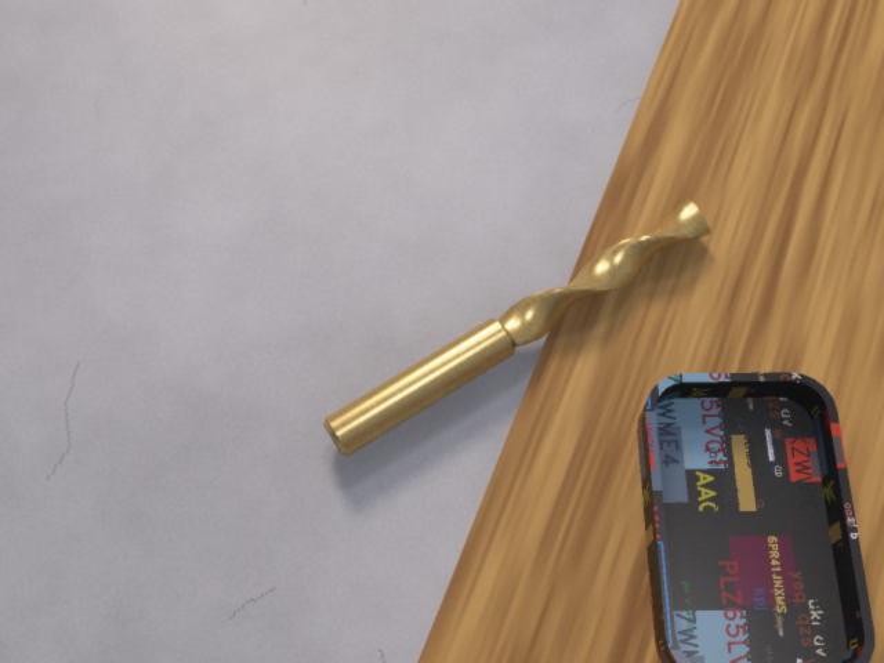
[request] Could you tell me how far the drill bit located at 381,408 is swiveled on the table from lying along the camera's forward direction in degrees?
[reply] 60
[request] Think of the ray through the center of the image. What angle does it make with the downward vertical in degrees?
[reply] 24
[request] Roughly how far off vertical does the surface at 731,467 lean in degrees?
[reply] 90
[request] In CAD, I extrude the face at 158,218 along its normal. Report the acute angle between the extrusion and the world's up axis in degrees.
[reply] 0
